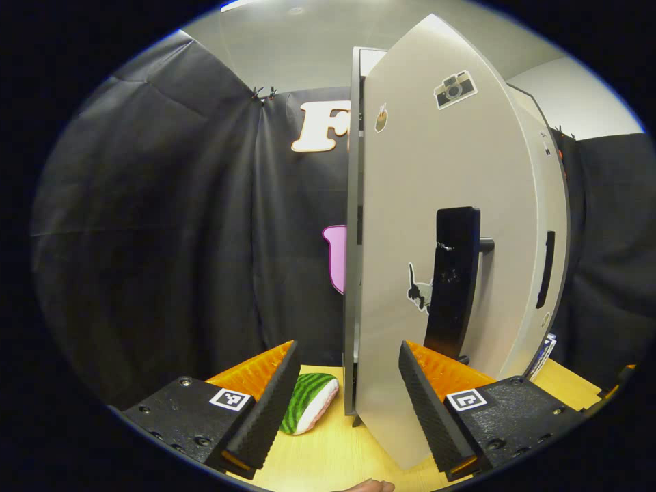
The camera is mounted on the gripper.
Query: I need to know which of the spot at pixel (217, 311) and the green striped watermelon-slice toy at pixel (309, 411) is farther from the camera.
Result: spot at pixel (217, 311)
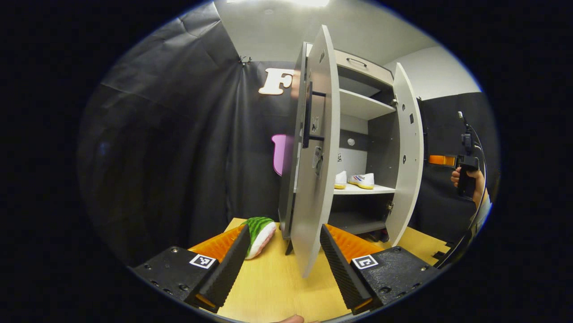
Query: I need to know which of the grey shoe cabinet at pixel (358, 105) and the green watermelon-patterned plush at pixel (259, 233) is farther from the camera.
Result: grey shoe cabinet
